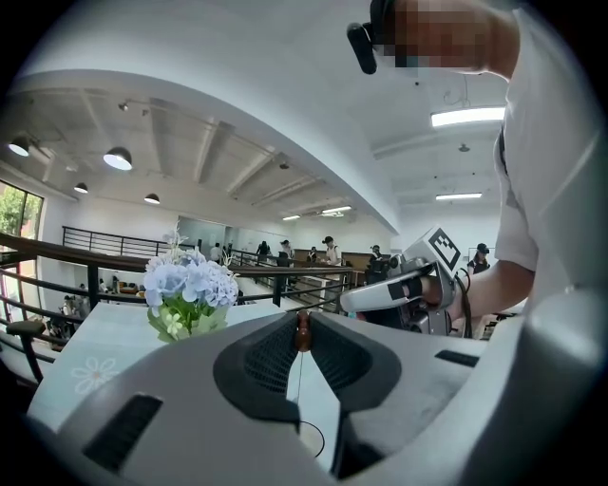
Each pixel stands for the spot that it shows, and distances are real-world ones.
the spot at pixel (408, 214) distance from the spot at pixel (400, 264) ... 5.27 m.
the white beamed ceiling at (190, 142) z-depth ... 2.59 m.
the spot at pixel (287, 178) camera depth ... 4.14 m.
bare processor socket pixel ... Bare processor socket not visible.
